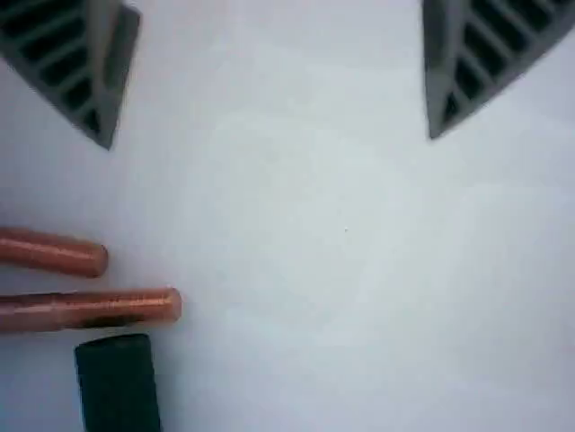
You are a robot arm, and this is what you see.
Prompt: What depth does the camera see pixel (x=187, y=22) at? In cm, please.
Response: roughly 23.1 centimeters

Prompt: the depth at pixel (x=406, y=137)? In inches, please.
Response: roughly 9.2 inches

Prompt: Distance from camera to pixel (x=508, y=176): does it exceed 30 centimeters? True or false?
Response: false

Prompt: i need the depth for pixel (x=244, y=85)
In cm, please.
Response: roughly 23.1 centimeters

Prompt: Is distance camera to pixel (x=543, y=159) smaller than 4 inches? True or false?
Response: false

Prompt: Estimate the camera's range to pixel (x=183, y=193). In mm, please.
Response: roughly 223 millimeters

